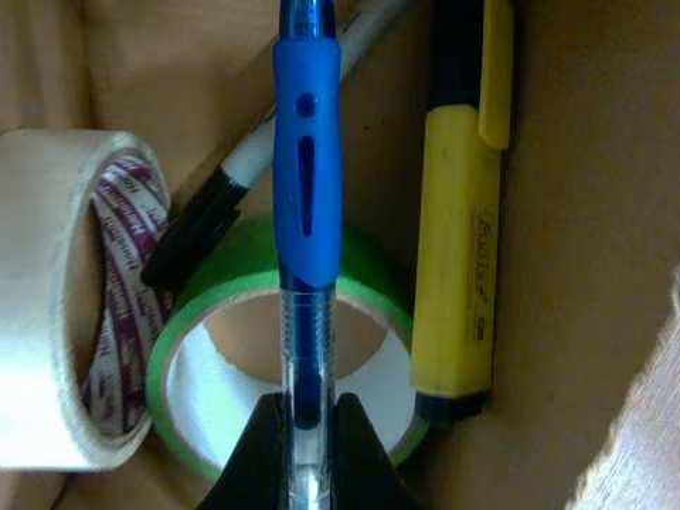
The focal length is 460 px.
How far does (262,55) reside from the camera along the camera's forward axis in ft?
0.477

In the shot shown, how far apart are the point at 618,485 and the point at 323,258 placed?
252mm

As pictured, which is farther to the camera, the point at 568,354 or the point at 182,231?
the point at 182,231

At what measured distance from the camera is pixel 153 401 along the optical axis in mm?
138

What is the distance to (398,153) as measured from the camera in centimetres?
15.7

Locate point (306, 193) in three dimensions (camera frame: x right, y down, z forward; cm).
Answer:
(-0.6, -1.0, 7.5)

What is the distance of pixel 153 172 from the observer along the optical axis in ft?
0.478

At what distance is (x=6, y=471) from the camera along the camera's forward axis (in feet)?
0.394

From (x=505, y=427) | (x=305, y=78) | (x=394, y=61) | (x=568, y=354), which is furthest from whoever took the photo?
(x=394, y=61)

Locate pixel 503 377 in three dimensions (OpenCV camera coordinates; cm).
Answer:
(4.2, 3.2, 12.2)

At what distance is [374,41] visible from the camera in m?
0.142

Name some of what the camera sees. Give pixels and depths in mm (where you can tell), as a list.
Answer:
- yellow highlighter (458, 255): 119 mm
- black marker (203, 225): 157 mm
- blue pen (305, 213): 76 mm
- white tape roll (4, 312): 91 mm
- green tape roll (182, 360)

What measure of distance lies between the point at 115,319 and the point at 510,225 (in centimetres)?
13.6

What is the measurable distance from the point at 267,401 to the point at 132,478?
0.109 meters

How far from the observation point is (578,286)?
0.306 feet

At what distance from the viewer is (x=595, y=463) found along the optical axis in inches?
3.32

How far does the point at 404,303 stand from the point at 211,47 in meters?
0.100

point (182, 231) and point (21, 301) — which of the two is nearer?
point (21, 301)
